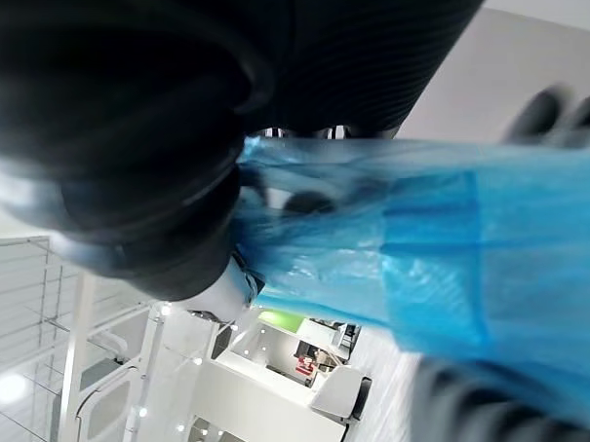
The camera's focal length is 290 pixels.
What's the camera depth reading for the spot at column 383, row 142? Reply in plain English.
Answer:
The distance between the camera and the spot at column 383, row 142 comes out to 9.7 cm.
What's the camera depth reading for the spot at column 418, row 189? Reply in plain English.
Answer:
The distance between the camera and the spot at column 418, row 189 comes out to 9.3 cm.
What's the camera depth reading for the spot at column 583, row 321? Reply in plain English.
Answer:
The distance between the camera and the spot at column 583, row 321 comes out to 7.4 cm.
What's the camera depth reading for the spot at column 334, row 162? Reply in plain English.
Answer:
The distance between the camera and the spot at column 334, row 162 comes out to 9.6 cm.
